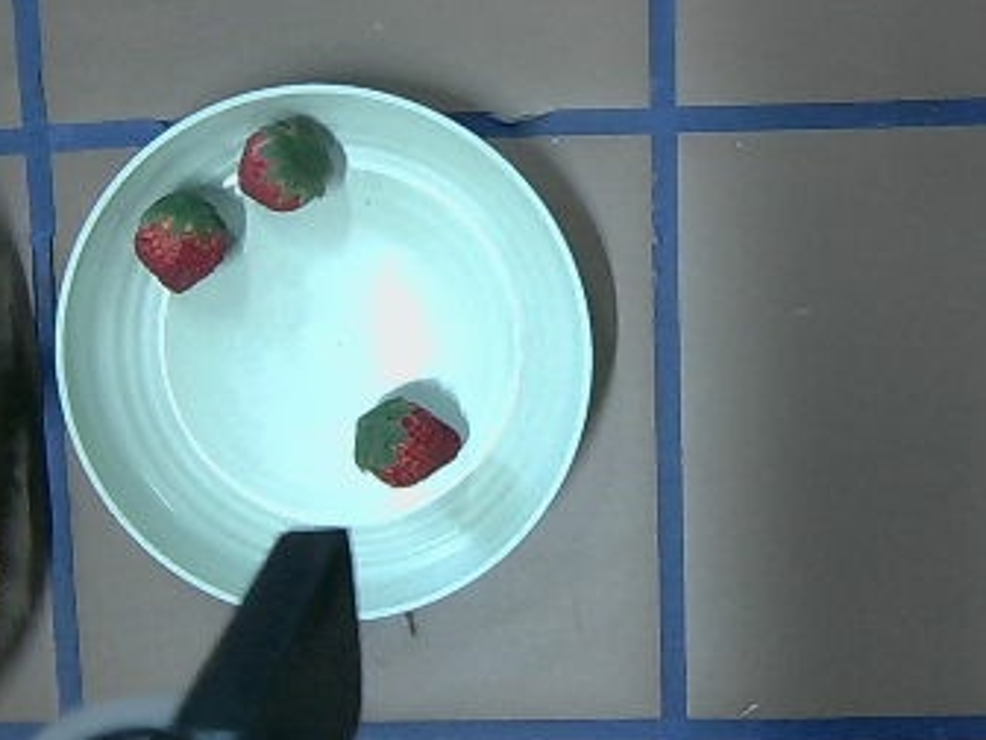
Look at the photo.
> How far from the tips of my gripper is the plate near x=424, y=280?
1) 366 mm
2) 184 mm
1
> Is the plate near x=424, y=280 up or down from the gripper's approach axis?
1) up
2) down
2
